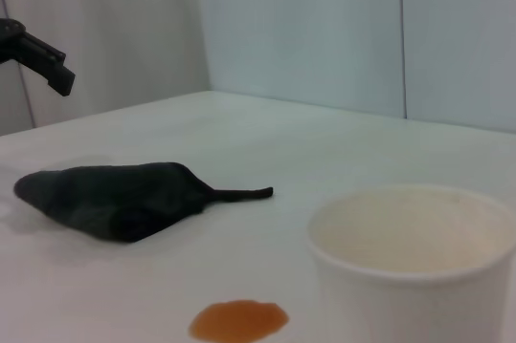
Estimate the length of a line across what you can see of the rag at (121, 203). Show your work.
Real size ≈ 16.9 cm
Edges: (35, 208), (271, 196)
Apparent size = sqrt((271 - 35)^2 + (208 - 196)^2) = 236 px
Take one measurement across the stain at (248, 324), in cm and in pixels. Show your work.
Real size ≈ 4.9 cm
Edges: (190, 324), (285, 324)
Apparent size = 285 - 190 = 95 px
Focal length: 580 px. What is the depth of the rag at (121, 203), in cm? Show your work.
Depth = focal length * real size / apparent size = 580 * 16.9 / 236 = 41.5 cm
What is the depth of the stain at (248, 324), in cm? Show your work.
Depth = focal length * real size / apparent size = 580 * 4.9 / 95 = 29.9 cm
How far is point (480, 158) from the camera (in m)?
0.50
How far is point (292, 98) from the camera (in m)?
0.77
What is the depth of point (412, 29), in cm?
59.8
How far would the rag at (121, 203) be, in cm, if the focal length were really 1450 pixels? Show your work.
Depth = focal length * real size / apparent size = 1450 * 16.9 / 236 = 103.8 cm
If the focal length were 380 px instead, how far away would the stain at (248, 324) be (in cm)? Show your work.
Depth = focal length * real size / apparent size = 380 * 4.9 / 95 = 19.6 cm
